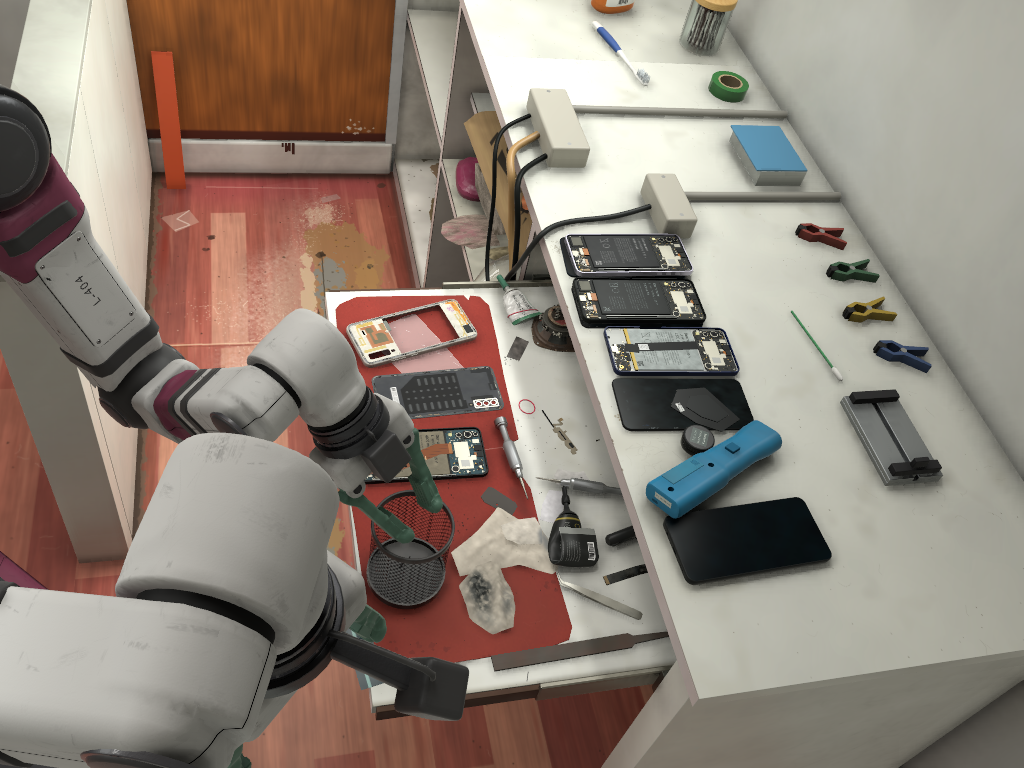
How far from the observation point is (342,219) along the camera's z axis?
91.54 inches

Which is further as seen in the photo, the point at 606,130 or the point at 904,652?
the point at 606,130

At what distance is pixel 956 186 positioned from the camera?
114.6cm

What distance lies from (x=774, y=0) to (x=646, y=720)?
115.4cm

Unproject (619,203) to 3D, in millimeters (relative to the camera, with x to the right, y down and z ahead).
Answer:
(148, -249, 1281)

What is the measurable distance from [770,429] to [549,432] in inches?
10.53

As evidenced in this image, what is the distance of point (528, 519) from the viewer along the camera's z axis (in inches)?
41.14

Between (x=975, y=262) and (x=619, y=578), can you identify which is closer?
(x=619, y=578)

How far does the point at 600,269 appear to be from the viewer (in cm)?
116.9

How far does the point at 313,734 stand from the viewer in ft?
4.94

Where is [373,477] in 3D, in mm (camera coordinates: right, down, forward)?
(-156, 106, 1050)

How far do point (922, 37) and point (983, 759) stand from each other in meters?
0.91

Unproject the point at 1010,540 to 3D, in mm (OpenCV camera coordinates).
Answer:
(541, 170, 1008)

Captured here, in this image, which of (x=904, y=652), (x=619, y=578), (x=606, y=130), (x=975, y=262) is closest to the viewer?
(x=904, y=652)

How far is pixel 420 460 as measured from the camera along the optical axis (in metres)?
0.87

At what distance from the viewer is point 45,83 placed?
1363 mm

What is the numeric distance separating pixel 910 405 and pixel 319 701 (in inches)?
40.67

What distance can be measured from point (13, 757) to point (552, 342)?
0.96m

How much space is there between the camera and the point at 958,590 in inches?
37.52

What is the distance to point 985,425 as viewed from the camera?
1.12 metres

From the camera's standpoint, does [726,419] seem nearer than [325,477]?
No

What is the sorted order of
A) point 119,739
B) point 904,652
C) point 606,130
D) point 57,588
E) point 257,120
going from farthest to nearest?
point 257,120 > point 57,588 > point 606,130 > point 904,652 > point 119,739

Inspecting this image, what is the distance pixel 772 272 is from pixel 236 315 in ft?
4.14
